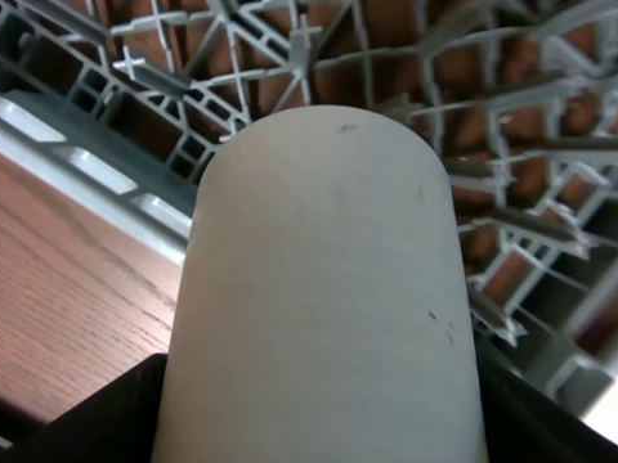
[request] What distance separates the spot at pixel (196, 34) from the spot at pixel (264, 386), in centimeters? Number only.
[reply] 23.2
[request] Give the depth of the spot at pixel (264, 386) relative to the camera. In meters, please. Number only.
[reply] 0.066
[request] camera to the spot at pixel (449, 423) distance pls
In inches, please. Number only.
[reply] 2.8
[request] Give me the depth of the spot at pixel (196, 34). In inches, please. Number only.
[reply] 9.5
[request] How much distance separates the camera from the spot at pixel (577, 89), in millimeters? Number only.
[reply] 259
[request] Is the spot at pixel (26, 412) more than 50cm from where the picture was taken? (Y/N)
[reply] N.
